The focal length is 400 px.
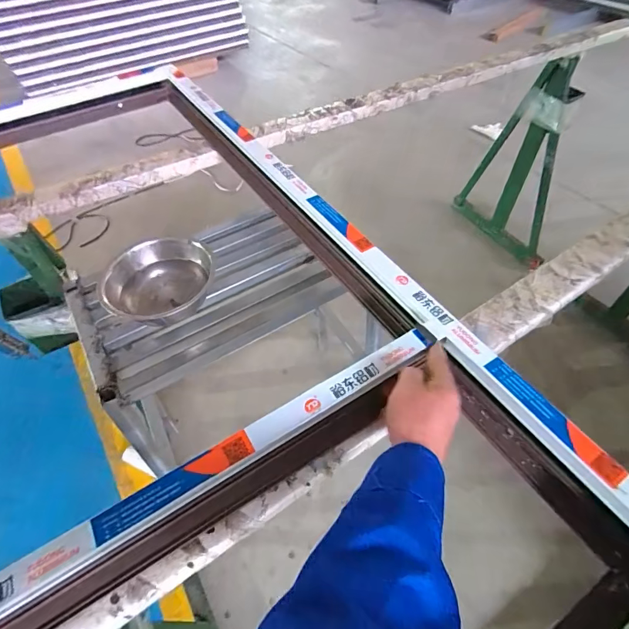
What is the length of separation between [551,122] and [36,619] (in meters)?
1.81

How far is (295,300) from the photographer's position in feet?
2.39

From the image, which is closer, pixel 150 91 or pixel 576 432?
pixel 576 432

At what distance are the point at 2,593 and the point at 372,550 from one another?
0.31 m

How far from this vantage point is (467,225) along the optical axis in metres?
1.92

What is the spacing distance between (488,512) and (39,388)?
5.242ft

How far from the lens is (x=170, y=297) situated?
744 mm

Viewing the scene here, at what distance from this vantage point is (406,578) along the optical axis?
0.860 ft

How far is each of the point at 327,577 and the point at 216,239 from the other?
714 millimetres

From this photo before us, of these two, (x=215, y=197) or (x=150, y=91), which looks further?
(x=215, y=197)

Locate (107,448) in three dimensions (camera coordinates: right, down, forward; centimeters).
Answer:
(-73.2, 47.5, 140.5)

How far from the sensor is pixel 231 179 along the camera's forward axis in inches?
83.35

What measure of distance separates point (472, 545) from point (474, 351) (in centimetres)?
92.1

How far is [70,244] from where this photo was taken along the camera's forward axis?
188.3cm

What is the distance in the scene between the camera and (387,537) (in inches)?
11.14

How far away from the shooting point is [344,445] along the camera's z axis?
1.515 feet

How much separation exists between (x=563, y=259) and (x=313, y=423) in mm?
512

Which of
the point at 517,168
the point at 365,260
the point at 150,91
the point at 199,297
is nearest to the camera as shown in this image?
the point at 365,260

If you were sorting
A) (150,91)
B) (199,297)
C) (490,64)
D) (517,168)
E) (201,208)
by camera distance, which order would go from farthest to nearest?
1. (201,208)
2. (517,168)
3. (490,64)
4. (150,91)
5. (199,297)

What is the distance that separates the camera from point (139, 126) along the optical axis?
242.4cm

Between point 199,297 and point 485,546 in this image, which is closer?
point 199,297

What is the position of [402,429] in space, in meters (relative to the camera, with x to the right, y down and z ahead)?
(0.082, 0.106, 0.367)

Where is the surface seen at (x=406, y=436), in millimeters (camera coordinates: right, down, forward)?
(85, 112, 363)
